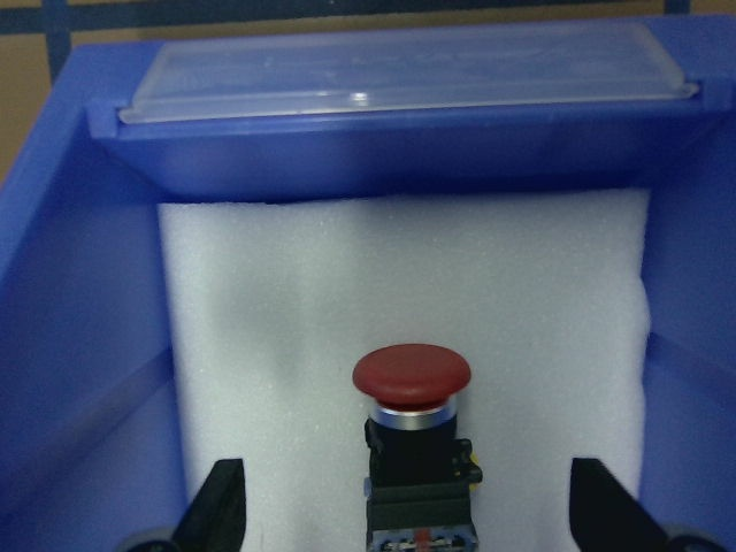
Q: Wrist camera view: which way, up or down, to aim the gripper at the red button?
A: Up
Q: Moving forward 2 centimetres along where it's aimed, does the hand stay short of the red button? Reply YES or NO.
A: NO
